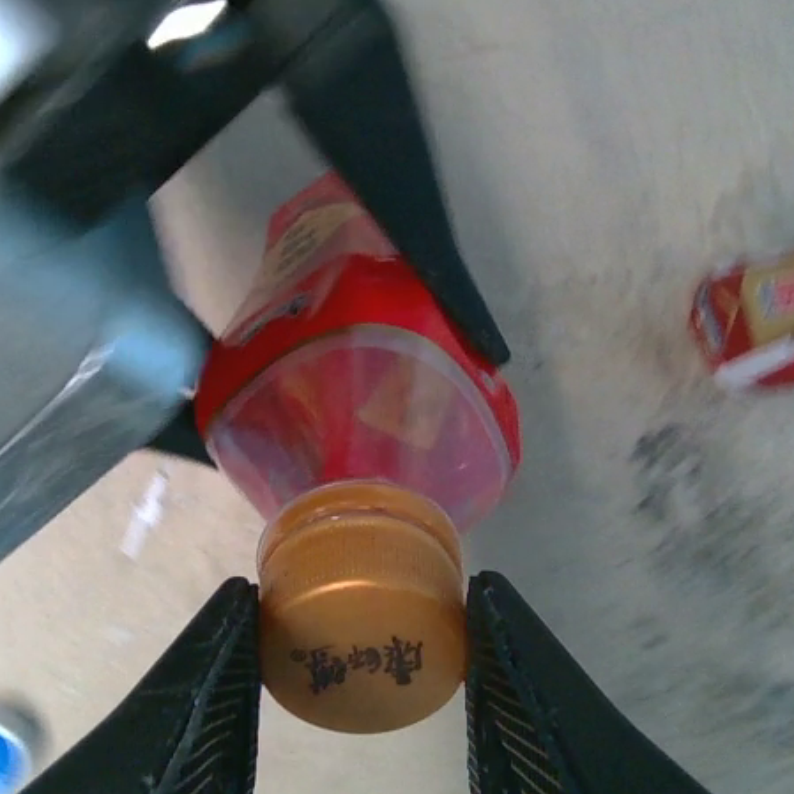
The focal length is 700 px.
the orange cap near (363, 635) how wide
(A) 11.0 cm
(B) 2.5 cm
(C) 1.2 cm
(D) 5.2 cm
(B) 2.5 cm
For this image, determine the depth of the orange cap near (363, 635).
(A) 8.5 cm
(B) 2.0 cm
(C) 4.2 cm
(A) 8.5 cm
